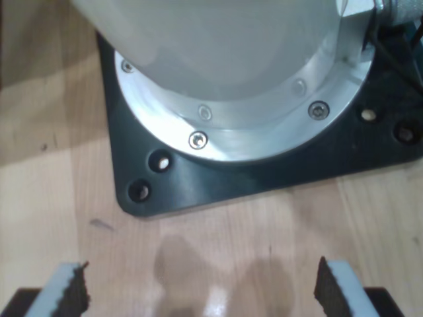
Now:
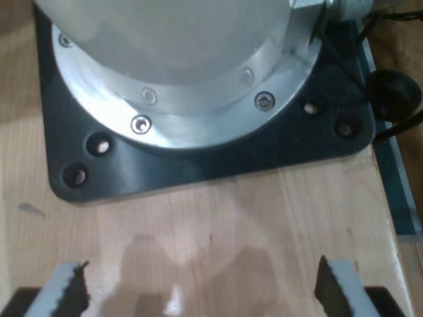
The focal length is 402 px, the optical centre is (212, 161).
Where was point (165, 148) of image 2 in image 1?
[222, 161]
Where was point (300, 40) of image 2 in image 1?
[352, 48]
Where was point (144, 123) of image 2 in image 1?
[201, 139]
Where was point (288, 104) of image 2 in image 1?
[343, 112]
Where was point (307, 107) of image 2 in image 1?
[364, 114]
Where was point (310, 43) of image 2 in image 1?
[363, 50]
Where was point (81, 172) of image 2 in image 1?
[145, 187]
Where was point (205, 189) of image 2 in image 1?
[263, 200]
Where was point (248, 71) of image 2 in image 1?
[300, 82]
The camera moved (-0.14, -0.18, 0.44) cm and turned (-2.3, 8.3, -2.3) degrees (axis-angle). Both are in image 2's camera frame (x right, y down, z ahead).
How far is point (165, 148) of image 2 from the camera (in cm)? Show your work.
In image 1: (222, 161)
Lens distortion: small
Without the rotation = (222, 161) rotated by (2.3, -8.3, 2.3) degrees = (164, 144)
Shift in y = 144 - 148 = -4 px, too small to triangulate
Estimated depth ≈ 17.1 cm
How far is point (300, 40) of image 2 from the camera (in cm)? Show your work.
In image 1: (352, 48)
Lens distortion: small
Without the rotation = (352, 48) rotated by (2.3, -8.3, 2.3) degrees = (295, 40)
Shift in x = 295 - 300 = -5 px, too small to triangulate
Estimated depth ≈ 16.5 cm
